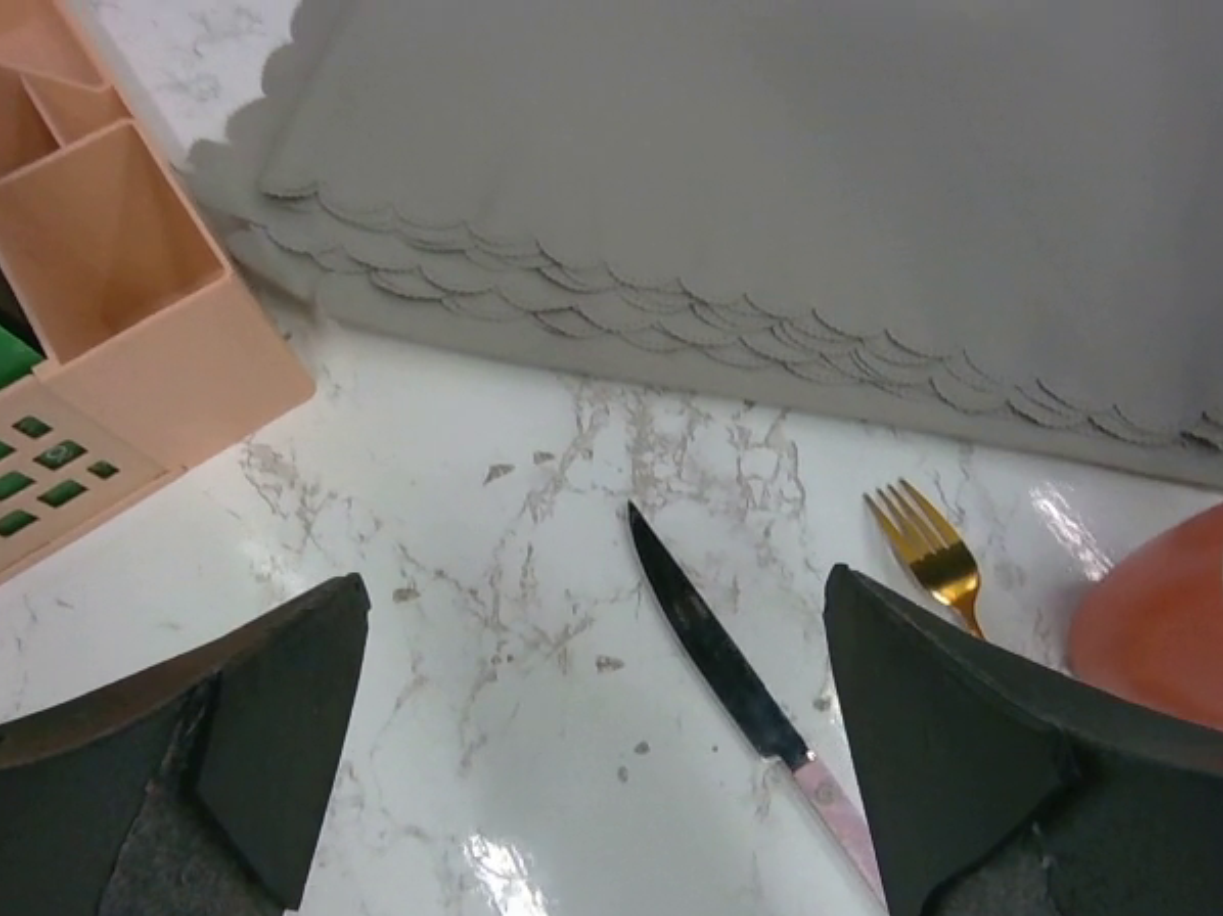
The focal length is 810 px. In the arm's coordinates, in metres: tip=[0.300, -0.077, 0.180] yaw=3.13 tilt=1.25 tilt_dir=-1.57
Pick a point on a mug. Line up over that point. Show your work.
Mug: at (1154, 638)
Going straight down, the gripper lands at: (613, 703)
Error right in the image ≈ 0.175 m
Error up in the image ≈ 0.011 m
Image right, in the arm's axes = (cos(yaw), sin(yaw)) = (cos(3.13), sin(3.13)) = (-1.000, 0.012)
Image up, in the arm's axes = (-sin(yaw), cos(yaw)) = (-0.012, -1.000)
Move = error right · image right + error up · image up = 0.175 · (-1.000, 0.012) + 0.011 · (-0.012, -1.000) = (-0.175, -0.009) m
Goal = tip + move = (0.300, -0.077) + (-0.175, -0.009) = (0.125, -0.086) m
Length of the move = √((-0.175)² + (-0.009)²) = 0.175 m
Lined up before the move (within 0.02 m)? 0.175 ≥ 0.02, so no
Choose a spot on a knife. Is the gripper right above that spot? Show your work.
Knife: at (696, 624)
Going straight down, the gripper lands at: (613, 703)
Error right in the image ≈ 0.033 m
Error up in the image ≈ 0.028 m
Image right, in the arm's axes = (cos(yaw), sin(yaw)) = (cos(3.13), sin(3.13)) = (-1.000, 0.012)
Image up, in the arm's axes = (-sin(yaw), cos(yaw)) = (-0.012, -1.000)
Move = error right · image right + error up · image up = 0.033 · (-1.000, 0.012) + 0.028 · (-0.012, -1.000) = (-0.033, -0.028) m
Goal = tip + move = (0.300, -0.077) + (-0.033, -0.028) = (0.267, -0.105) m
Length of the move = √((-0.033)² + (-0.028)²) = 0.043 m
Lined up (within 0.02 m)? 0.043 ≥ 0.02, so no
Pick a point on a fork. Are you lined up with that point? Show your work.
Fork: at (927, 542)
Going straight down, the gripper lands at: (613, 703)
Error right in the image ≈ 0.125 m
Error up in the image ≈ 0.059 m
Image right, in the arm's axes = (cos(yaw), sin(yaw)) = (cos(3.13), sin(3.13)) = (-1.000, 0.012)
Image up, in the arm's axes = (-sin(yaw), cos(yaw)) = (-0.012, -1.000)
Move = error right · image right + error up · image up = 0.125 · (-1.000, 0.012) + 0.059 · (-0.012, -1.000) = (-0.126, -0.057) m
Goal = tip + move = (0.300, -0.077) + (-0.126, -0.057) = (0.174, -0.134) m
Length of the move = √((-0.126)² + (-0.057)²) = 0.138 m
Lined up (within 0.02 m)? 0.138 ≥ 0.02, so no
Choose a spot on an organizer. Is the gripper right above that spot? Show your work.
Organizer: at (164, 367)
Going straight down, the gripper lands at: (613, 703)
Error right in the image ≈ -0.154 m
Error up in the image ≈ 0.106 m
Image right, in the arm's axes = (cos(yaw), sin(yaw)) = (cos(3.13), sin(3.13)) = (-1.000, 0.012)
Image up, in the arm's axes = (-sin(yaw), cos(yaw)) = (-0.012, -1.000)
Move = error right · image right + error up · image up = -0.154 · (-1.000, 0.012) + 0.106 · (-0.012, -1.000) = (0.153, -0.108) m
Goal = tip + move = (0.300, -0.077) + (0.153, -0.108) = (0.453, -0.185) m
Length of the move = √(0.153² + (-0.108)²) = 0.187 m
Lined up (within 0.02 m)? 0.187 ≥ 0.02, so no
